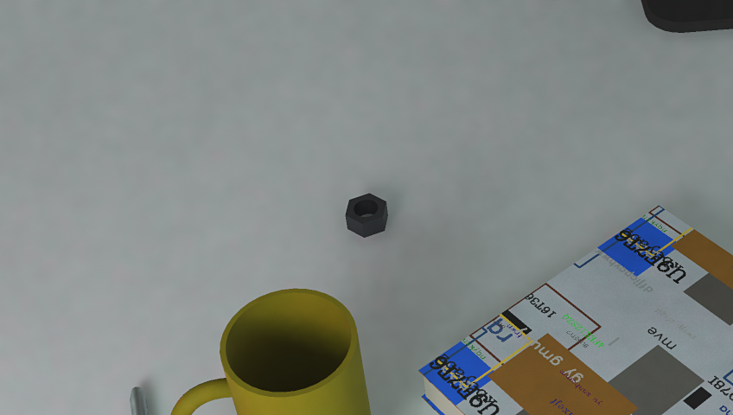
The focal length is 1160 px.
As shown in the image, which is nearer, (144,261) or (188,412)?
(188,412)

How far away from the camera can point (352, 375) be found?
575 millimetres

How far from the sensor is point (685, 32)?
0.901 metres

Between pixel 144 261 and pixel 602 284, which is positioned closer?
pixel 602 284

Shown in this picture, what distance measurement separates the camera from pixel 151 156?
0.860 meters

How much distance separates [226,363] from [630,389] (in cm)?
22.5

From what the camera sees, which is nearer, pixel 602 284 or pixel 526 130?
pixel 602 284

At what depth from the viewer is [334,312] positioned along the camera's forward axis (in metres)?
0.599

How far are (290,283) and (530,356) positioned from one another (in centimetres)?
17.5

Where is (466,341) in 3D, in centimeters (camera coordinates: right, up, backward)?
(5.8, -7.8, -67.2)

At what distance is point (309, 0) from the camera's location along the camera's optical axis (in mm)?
986

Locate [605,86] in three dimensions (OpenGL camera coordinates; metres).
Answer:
(0.179, 0.091, -0.865)

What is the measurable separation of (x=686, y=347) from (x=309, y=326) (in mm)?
214

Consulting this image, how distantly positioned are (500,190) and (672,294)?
0.157 meters

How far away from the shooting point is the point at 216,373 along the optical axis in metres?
0.708

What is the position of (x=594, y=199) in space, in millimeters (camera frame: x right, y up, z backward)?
(154, 6, -781)

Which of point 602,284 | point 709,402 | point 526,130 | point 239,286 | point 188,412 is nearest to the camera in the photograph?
point 188,412

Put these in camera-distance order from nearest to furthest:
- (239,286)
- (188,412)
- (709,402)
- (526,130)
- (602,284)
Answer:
(188,412), (709,402), (602,284), (239,286), (526,130)

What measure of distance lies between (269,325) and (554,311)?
0.576 feet

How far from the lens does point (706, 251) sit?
704 mm

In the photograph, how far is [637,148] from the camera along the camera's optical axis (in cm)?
81.3

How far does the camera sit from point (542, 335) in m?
0.670

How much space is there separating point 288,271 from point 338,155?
0.116 metres
